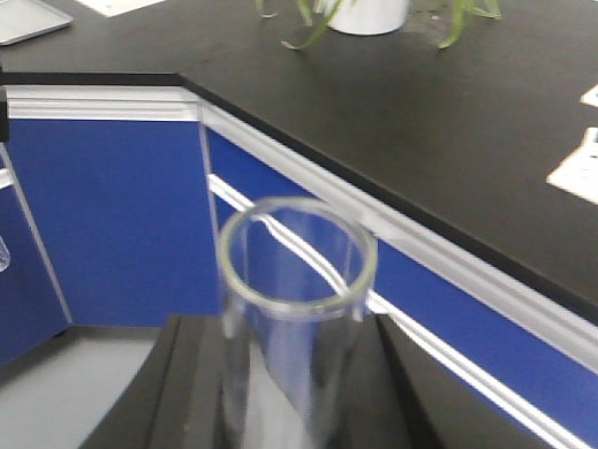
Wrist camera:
camera depth of the spot at pixel x=489, y=48:
925 millimeters.
farther object (the spot at pixel x=148, y=168 | the spot at pixel x=69, y=435):
The spot at pixel x=69, y=435.
closest to lens, the spot at pixel x=263, y=63 or the spot at pixel x=282, y=17:
The spot at pixel x=263, y=63.
camera-to-spot at pixel x=188, y=27 distance:
1012 millimeters.
lens-to-spot at pixel x=448, y=276 distance:
674 millimeters.
